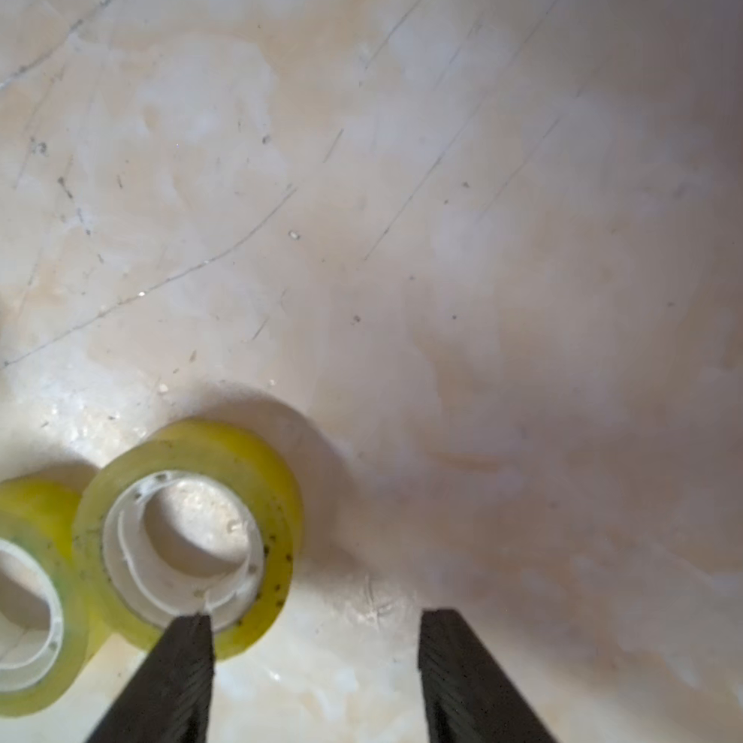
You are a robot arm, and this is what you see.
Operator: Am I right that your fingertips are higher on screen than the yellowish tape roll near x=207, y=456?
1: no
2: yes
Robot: 1
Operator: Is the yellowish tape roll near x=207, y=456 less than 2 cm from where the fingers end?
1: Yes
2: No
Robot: 2
